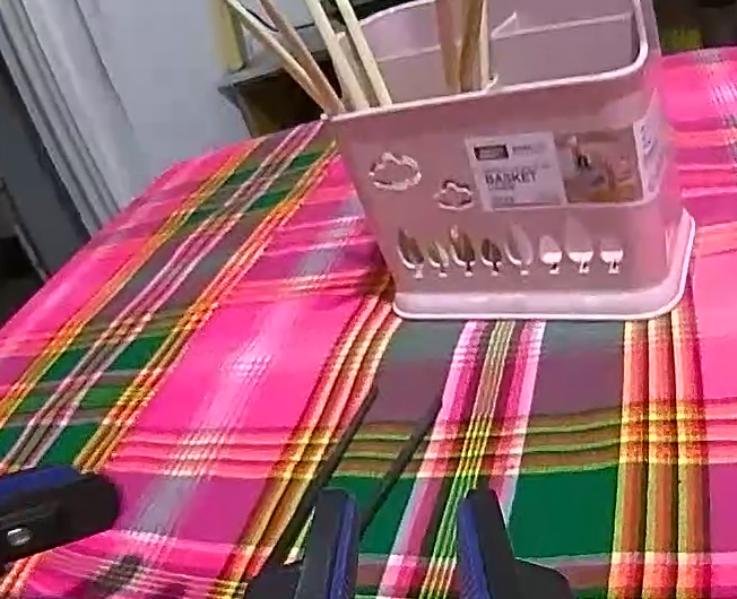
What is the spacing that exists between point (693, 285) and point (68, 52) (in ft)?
4.019

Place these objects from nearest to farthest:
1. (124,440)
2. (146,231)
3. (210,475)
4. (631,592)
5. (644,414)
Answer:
(631,592) → (644,414) → (210,475) → (124,440) → (146,231)

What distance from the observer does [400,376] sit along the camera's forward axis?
0.309 m

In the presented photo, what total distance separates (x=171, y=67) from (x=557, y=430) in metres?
1.282

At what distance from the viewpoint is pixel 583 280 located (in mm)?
294

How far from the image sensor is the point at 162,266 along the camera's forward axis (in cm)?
53.9

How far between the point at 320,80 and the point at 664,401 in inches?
7.94

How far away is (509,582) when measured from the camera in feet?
0.297

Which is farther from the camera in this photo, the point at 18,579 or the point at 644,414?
the point at 18,579

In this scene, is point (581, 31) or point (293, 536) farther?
point (581, 31)

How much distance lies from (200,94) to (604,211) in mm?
1277

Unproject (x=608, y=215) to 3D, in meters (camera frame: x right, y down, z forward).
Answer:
(0.097, -0.035, 0.269)

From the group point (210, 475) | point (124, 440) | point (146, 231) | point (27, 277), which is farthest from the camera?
point (27, 277)

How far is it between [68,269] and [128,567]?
1.421ft

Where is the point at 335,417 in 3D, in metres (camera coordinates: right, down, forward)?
(-0.015, 0.052, 0.303)

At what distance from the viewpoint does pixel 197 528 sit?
0.271 metres

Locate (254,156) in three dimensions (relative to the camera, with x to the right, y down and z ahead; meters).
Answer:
(-0.118, -0.148, 0.706)

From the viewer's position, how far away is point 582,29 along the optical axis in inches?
10.66

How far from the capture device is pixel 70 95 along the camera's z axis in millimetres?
1203

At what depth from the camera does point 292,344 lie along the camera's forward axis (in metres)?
0.366

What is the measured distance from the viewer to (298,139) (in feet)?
2.308

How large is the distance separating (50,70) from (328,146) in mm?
837
